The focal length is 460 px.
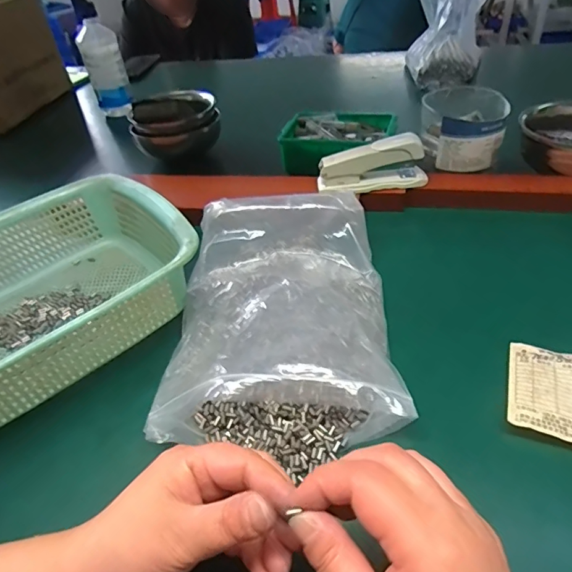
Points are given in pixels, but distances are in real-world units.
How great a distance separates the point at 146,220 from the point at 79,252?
9.1 cm

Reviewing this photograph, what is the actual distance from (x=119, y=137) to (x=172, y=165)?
0.349 meters

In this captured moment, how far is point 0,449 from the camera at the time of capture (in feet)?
1.147

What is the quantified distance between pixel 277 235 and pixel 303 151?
0.712 feet

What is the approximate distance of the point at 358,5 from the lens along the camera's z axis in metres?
2.047

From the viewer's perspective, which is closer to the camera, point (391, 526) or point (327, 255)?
point (391, 526)

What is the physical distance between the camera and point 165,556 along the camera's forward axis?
0.707ft

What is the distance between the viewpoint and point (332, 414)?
333 mm

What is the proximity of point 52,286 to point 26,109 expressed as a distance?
0.643 m

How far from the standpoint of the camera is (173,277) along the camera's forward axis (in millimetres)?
387

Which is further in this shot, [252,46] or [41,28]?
[252,46]

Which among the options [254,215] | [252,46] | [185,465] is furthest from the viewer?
[252,46]

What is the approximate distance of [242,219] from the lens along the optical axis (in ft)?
1.465

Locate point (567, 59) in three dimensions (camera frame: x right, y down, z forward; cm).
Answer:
(87.5, -70.4, 142.2)

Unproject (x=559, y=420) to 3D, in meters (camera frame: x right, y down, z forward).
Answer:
(0.185, 0.091, 0.310)

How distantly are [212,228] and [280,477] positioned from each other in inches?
10.72

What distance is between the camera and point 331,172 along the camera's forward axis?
53.1cm

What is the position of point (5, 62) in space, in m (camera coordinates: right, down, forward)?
(-0.531, -0.425, 0.868)

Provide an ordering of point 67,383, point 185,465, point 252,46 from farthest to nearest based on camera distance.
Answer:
point 252,46
point 67,383
point 185,465

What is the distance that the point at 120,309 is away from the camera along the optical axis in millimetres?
360

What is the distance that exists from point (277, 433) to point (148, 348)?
0.149 metres

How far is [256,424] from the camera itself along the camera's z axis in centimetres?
33.1
